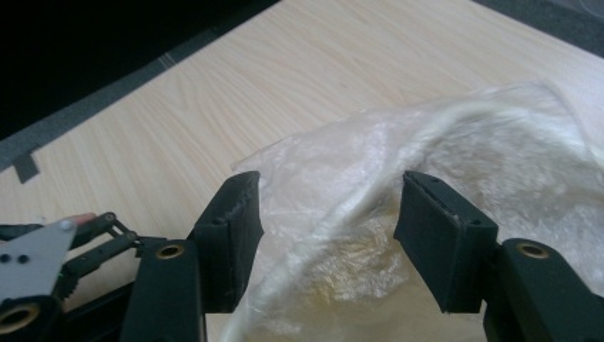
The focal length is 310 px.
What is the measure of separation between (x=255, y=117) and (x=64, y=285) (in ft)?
0.73

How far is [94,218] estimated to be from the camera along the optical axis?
23.8cm

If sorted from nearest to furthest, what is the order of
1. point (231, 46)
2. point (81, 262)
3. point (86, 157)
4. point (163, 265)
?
point (163, 265), point (81, 262), point (86, 157), point (231, 46)

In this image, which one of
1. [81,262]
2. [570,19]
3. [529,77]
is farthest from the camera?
[570,19]

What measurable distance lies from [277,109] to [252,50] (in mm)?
108

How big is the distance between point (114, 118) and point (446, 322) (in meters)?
0.41

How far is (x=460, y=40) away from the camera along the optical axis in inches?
13.93

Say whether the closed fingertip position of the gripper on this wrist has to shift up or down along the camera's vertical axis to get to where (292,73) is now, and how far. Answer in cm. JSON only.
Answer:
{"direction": "up", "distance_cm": 12.3}

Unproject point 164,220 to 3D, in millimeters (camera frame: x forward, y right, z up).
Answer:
(300, -133, -48)

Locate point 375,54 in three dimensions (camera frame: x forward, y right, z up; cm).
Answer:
(36.4, 8.7, 13.7)

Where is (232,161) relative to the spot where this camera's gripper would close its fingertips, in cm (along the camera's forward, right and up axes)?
(20.9, -8.0, 1.6)

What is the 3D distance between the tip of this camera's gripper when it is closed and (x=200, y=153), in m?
0.25

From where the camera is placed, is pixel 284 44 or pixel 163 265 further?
pixel 284 44

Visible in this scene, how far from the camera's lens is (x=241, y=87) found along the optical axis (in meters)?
0.37

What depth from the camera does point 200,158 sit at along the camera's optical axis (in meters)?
0.33

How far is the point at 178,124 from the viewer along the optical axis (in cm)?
35.7

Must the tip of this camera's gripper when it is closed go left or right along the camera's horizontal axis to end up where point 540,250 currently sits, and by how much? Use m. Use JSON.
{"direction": "right", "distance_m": 0.042}

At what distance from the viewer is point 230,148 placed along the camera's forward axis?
33.0 centimetres

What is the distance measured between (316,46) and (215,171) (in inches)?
7.92

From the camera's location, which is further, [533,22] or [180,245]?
[533,22]

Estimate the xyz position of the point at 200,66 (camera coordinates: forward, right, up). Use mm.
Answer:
(400, -131, 136)

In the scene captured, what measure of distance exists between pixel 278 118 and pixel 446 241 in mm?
280

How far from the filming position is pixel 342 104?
0.34 m

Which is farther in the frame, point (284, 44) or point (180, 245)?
point (284, 44)

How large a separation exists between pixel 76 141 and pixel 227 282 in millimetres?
394

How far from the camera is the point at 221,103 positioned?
36.3 centimetres

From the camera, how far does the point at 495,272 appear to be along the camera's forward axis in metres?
0.07
